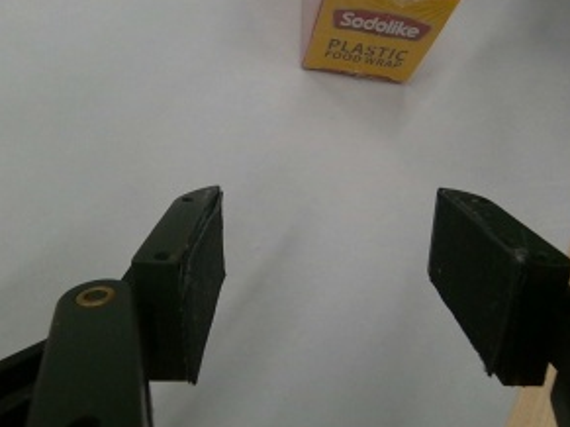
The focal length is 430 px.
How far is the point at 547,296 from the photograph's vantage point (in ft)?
0.234

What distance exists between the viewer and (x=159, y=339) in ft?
0.247

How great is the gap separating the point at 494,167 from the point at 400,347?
9.9 cm

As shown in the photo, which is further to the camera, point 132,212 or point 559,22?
point 559,22

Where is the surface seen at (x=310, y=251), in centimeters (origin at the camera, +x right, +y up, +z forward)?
(1.0, -1.5, 17.1)

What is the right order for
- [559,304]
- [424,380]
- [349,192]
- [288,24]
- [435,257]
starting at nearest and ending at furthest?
1. [559,304]
2. [435,257]
3. [424,380]
4. [349,192]
5. [288,24]

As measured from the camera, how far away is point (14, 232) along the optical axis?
155 millimetres

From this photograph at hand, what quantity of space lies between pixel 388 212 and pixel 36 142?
0.481 ft

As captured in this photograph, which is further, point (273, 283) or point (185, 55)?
point (185, 55)

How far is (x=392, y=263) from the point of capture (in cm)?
17.5

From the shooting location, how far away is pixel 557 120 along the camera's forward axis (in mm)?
218

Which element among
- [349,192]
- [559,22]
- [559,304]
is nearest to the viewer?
[559,304]

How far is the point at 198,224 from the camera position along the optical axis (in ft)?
0.290

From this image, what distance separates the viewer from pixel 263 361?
153mm

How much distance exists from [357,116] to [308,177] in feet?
0.134

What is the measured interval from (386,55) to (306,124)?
1.86 inches

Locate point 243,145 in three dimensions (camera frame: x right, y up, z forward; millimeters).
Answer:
(-18, 29, 183)

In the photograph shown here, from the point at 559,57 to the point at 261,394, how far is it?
0.236 metres

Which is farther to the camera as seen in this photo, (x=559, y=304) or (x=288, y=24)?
(x=288, y=24)

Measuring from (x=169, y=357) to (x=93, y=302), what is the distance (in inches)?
0.67

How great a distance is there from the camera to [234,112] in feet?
0.615

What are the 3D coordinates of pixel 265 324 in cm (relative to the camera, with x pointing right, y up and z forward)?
(-0.7, -4.1, 15.8)

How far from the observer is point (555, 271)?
0.070 meters
